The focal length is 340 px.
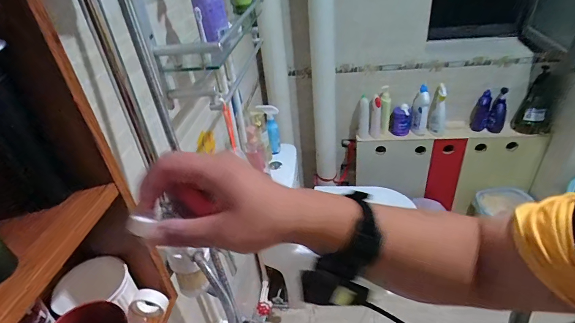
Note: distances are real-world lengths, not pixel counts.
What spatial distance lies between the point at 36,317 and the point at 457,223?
0.42m

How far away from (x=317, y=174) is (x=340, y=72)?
0.64 metres

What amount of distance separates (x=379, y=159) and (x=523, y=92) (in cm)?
68.7

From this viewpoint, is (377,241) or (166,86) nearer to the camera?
(377,241)

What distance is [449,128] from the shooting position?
1661mm

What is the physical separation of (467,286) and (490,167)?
1592 millimetres

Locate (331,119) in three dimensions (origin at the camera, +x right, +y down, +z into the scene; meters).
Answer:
(0.233, -0.220, 1.774)

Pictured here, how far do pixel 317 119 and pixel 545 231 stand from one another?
4.933 feet

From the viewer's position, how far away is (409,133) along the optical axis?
1.63 meters

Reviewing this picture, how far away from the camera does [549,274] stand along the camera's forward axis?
0.28 m

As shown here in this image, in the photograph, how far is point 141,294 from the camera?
420mm

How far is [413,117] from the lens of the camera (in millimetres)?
1583

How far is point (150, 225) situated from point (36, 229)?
134 mm

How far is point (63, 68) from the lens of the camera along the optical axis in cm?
29.8

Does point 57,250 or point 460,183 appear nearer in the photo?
point 57,250

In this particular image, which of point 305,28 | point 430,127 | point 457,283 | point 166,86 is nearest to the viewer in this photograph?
point 457,283

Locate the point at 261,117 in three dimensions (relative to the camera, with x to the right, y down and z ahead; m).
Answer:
(-0.104, -0.173, 1.319)

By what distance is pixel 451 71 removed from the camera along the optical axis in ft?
4.77

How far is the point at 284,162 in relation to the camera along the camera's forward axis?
1.43 m

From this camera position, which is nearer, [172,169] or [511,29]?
[172,169]

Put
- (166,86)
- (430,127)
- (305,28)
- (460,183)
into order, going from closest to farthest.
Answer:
(166,86), (305,28), (430,127), (460,183)

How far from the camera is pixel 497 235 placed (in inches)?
13.53

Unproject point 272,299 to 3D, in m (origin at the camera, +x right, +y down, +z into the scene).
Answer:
(-0.069, 0.654, 1.588)
